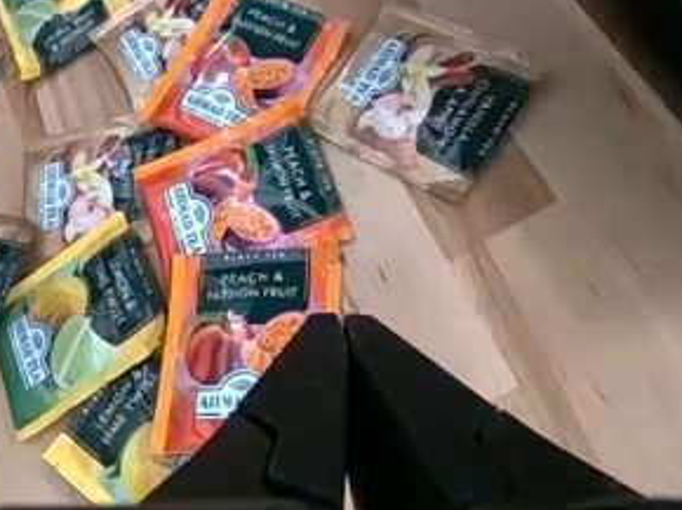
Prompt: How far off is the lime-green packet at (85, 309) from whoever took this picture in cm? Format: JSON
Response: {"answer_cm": 30.3}

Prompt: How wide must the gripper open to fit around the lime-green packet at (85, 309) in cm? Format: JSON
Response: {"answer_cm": 7.4}

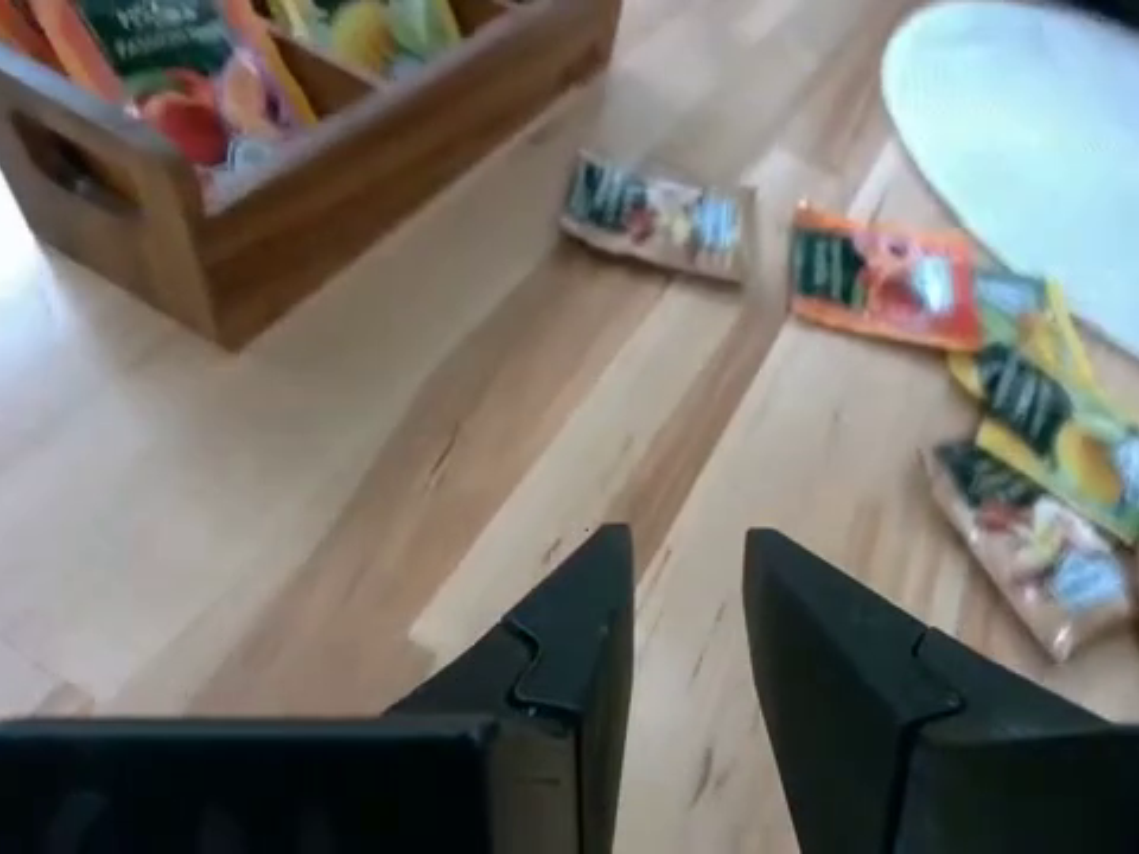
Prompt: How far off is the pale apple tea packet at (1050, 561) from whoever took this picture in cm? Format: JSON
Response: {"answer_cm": 24.0}

